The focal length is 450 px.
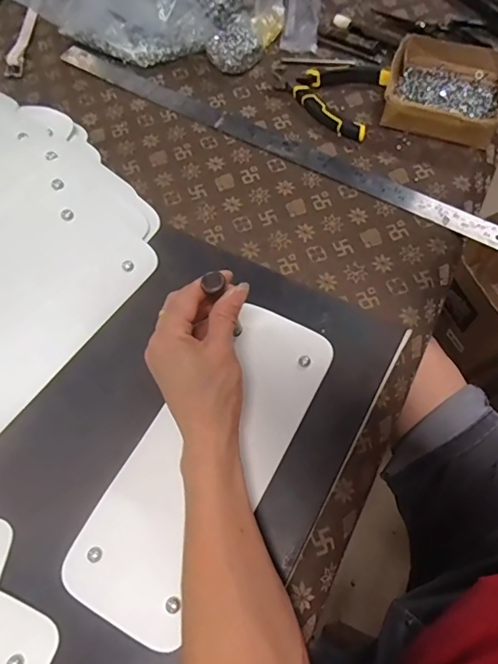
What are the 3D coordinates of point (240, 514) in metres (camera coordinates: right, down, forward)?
(-0.006, 0.136, 0.326)

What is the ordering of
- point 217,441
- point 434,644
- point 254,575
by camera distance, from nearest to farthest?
point 254,575 < point 217,441 < point 434,644

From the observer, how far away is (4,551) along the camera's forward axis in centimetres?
37.8

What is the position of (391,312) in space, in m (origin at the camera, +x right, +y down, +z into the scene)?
(0.147, -0.019, 0.460)

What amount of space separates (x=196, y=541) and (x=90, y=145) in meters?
0.482

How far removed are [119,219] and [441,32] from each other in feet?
1.621

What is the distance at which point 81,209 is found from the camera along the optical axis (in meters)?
0.495

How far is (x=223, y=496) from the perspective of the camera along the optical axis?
324mm

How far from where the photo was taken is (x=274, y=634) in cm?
28.2

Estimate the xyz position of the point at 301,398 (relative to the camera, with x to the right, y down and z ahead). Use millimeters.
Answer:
(49, 64, 418)

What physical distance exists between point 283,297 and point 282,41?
398mm

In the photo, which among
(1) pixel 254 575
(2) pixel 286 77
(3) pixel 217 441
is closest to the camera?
(1) pixel 254 575

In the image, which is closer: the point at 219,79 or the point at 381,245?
the point at 381,245

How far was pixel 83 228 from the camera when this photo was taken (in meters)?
0.488

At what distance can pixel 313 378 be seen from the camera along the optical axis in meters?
0.424

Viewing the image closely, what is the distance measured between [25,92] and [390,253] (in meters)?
0.518

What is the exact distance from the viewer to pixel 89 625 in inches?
13.69

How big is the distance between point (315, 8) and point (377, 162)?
28.9 centimetres

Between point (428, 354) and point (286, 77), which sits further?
point (286, 77)

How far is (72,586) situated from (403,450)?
0.382 metres

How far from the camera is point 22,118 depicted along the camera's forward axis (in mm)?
561

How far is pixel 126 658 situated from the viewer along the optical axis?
336 mm

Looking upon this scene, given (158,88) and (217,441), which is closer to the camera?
(217,441)
